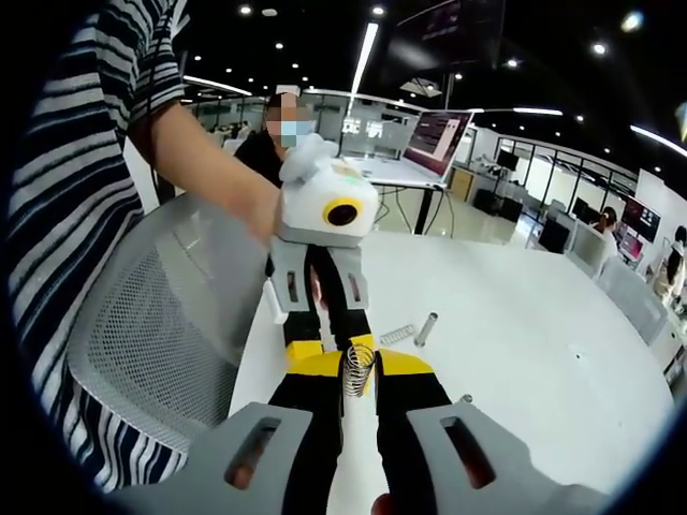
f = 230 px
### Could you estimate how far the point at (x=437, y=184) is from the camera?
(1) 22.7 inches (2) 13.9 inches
1

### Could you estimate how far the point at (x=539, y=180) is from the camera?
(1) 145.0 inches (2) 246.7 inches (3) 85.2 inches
1

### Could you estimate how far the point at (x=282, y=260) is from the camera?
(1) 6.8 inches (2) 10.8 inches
1

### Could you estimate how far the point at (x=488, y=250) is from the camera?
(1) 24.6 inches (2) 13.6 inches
1

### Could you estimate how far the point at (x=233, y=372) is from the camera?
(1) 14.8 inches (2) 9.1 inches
2

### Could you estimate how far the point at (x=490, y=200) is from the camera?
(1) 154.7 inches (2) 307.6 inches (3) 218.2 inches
1

